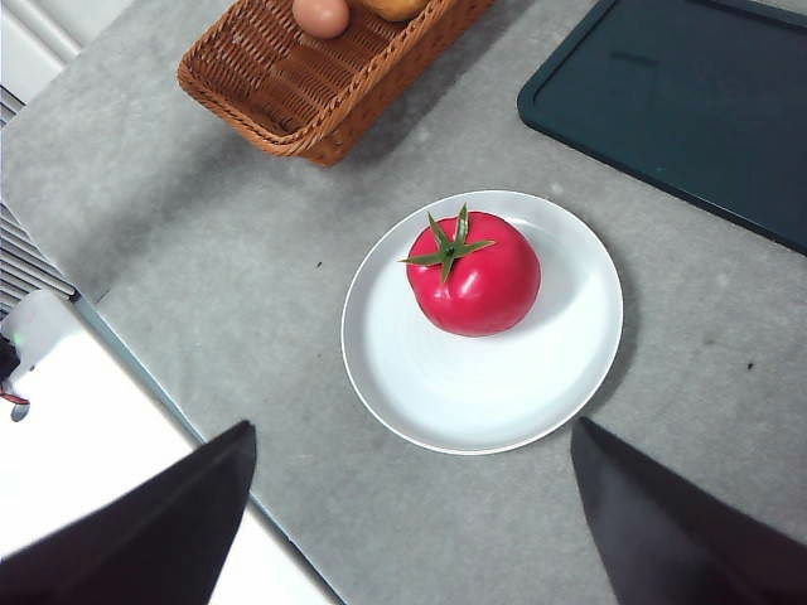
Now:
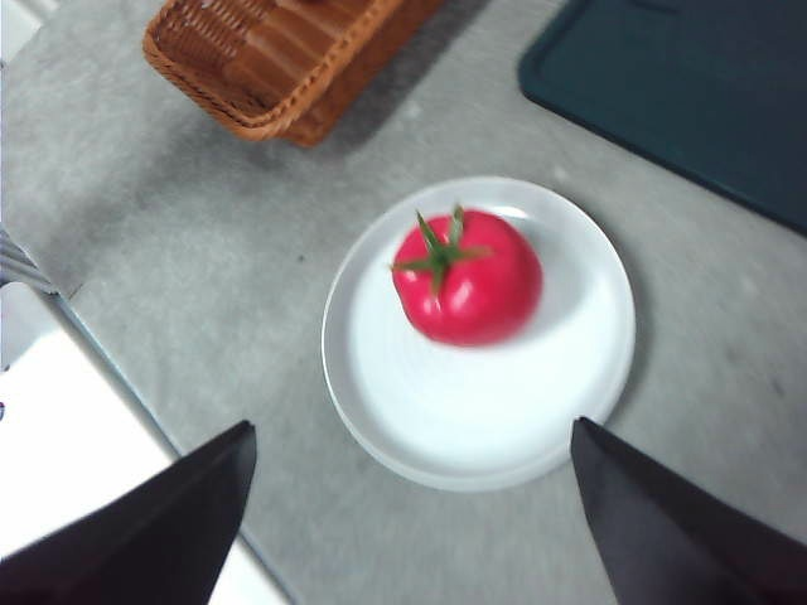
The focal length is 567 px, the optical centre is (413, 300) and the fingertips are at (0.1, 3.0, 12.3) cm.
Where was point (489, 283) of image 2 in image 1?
[494, 272]
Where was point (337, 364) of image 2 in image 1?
[355, 355]
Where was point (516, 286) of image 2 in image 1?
[517, 276]
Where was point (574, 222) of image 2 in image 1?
[569, 227]
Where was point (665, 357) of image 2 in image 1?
[650, 342]
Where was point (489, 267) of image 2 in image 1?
[493, 259]
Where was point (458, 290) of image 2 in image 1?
[466, 278]
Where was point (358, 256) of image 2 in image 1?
[373, 260]
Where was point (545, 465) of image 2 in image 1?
[546, 437]
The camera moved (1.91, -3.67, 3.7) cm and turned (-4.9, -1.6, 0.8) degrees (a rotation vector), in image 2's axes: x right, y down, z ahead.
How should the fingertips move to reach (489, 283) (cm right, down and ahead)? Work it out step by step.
Match in image 1: (494, 272)
Lens distortion: small
With the camera's turn undone = (494, 272) rotated by (4.9, 1.6, -0.8) degrees = (510, 222)
Shift in y = 222 − 283 = -61 px
Pixels from centre = 222 − 300 = -78 px
Depth = (focal length × move down − pixels from centre × move ahead) / shift = (567 × (-3.67) − (-78) × 3.7) / (-61) = (-2080.89 − (-288.6)) / (-61) = -1792.29 / (-61) = 29.4 cm
Right of the camera = (x − centre x) × depth / focal length = (489 − 413) × 29.4 / 567 = 3.9 cm
Down from the camera = (y − centre y) × depth / focal length = (283 − 300) × 29.4 / 567 = -0.9 cm
Offset = (right, down, depth) − fingertips = (3.9, -0.9, 29.4) − (0.1, 3.0, 12.3) = (3.8, -3.9, 17.1) cm
Between the fingers? no
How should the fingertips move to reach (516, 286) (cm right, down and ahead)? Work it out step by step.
Match in image 1: (517, 276)
Lens distortion: small
With the camera's turn undone = (517, 276) rotated by (4.9, 1.6, -0.8) degrees = (534, 225)
Shift in y = 225 − 286 = -61 px
Pixels from centre = 225 − 300 = -75 px
Depth = (focal length × move down − pixels from centre × move ahead) / shift = (567 × (-3.67) − (-75) × 3.7) / (-61) = (-2080.89 − (-277.5)) / (-61) = -1803.39 / (-61) = 29.6 cm
Right of the camera = (x − centre x) × depth / focal length = (516 − 413) × 29.6 / 567 = 5.4 cm
Down from the camera = (y − centre y) × depth / focal length = (286 − 300) × 29.6 / 567 = -0.7 cm
Offset = (right, down, depth) − fingertips = (5.4, -0.7, 29.6) − (0.1, 3.0, 12.3) = (5.3, -3.7, 17.3) cm
Between the fingers? no
